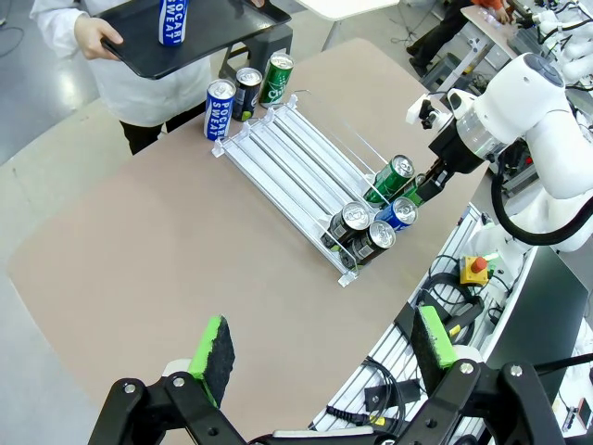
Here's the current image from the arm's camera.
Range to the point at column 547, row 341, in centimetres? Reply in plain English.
Close to 83.6 cm.
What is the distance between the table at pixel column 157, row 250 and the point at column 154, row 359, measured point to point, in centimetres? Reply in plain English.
Just about 18.8 cm.
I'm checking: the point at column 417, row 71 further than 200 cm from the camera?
yes
